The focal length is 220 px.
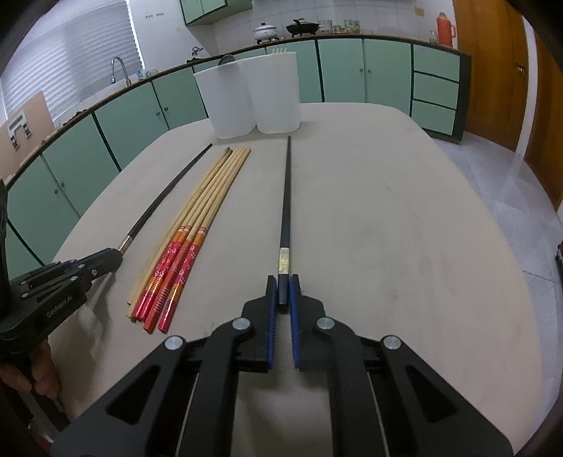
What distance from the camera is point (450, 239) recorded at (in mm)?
129

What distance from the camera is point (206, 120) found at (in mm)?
451

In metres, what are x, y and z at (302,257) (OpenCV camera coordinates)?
(0.014, 0.018, 0.143)

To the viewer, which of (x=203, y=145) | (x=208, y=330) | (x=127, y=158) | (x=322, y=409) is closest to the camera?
(x=322, y=409)

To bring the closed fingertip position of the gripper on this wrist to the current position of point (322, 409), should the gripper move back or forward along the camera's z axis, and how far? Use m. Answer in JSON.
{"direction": "back", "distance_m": 0.052}

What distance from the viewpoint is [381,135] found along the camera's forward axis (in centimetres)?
25.6

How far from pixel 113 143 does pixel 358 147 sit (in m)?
1.531

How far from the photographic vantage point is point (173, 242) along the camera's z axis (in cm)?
16.6

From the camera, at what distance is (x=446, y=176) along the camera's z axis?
0.587 ft

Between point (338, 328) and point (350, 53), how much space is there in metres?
1.800

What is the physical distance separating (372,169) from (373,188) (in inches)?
1.34

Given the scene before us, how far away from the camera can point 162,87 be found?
1.159m

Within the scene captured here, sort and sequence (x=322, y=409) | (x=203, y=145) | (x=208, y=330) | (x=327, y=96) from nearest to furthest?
(x=322, y=409) → (x=208, y=330) → (x=203, y=145) → (x=327, y=96)

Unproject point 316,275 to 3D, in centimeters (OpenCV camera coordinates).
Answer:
(2.1, 2.8, 13.2)

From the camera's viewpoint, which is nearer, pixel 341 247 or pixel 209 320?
pixel 209 320

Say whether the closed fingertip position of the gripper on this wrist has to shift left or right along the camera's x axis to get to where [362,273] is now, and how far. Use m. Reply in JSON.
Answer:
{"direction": "right", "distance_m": 0.049}

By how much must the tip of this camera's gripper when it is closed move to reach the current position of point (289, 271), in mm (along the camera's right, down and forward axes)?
(3, -10, 8)

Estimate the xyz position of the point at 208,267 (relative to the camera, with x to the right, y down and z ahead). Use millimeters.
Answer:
(-53, 27, 149)

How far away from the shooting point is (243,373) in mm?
96

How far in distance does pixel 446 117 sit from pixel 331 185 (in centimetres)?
172.0

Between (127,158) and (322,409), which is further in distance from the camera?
(127,158)

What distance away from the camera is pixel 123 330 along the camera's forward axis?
11.7cm

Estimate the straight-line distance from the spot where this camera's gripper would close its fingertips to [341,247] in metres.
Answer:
0.049

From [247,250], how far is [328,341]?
0.100 meters

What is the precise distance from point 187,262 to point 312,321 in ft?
0.360

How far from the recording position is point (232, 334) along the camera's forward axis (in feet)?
0.223

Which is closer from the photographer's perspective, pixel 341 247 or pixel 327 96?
pixel 341 247
